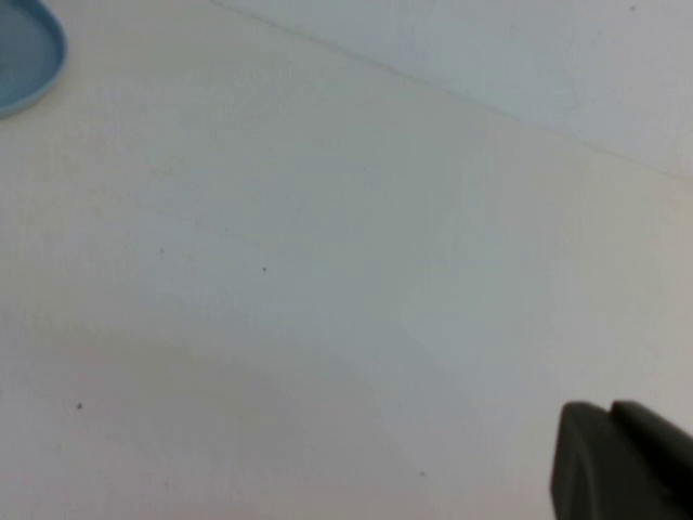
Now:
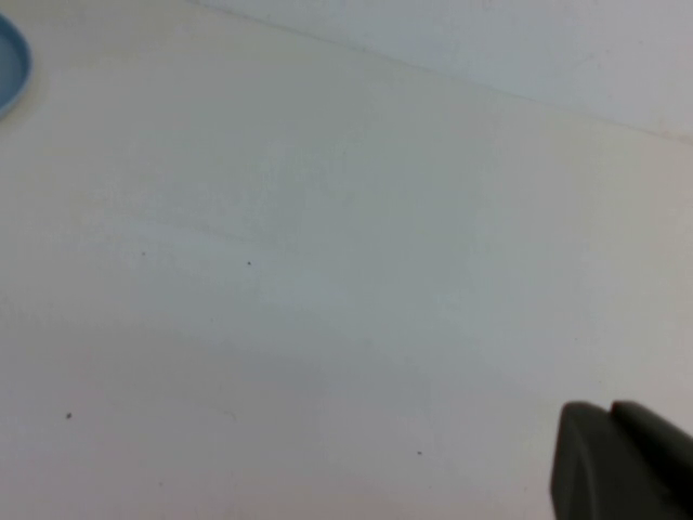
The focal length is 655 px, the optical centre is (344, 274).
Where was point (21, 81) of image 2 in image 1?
[55, 69]
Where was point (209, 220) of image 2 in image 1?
[231, 222]
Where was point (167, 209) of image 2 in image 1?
[190, 208]
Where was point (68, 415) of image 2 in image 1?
[79, 405]
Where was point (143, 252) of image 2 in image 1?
[163, 249]
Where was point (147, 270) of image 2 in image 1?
[167, 266]
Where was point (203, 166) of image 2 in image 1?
[228, 167]
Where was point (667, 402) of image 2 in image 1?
hidden
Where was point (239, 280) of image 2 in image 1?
[257, 284]
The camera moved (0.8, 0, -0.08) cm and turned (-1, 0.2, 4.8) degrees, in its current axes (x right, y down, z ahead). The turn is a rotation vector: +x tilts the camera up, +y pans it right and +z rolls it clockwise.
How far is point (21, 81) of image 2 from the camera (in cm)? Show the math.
Same point in image 1: (55, 69)
Lens distortion: small
Without the rotation = (55, 69) rotated by (1, -0.2, -4.8) degrees = (34, 81)
Parallax in x = 34 − 21 = 13 px
Pixels from centre = 34 − 344 = -310 px
Depth = (focal length × move right − pixels from centre × move ahead) ÷ parallax = (655 × 0.8 − (-310) × (-0.08)) ÷ 13 = (524 − 24.8) ÷ 13 = 499.2 ÷ 13 = 38.4 cm
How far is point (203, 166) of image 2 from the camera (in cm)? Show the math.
Same point in image 1: (228, 167)
Lens distortion: small
Without the rotation = (228, 167) rotated by (1, -0.2, -4.8) degrees = (216, 165)
Parallax in x = 216 − 203 = 13 px
Pixels from centre = 216 − 344 = -128 px
Depth = (focal length × move right − pixels from centre × move ahead) ÷ parallax = (655 × 0.8 − (-128) × (-0.08)) ÷ 13 = (524 − 10.24) ÷ 13 = 513.76 ÷ 13 = 39.5 cm
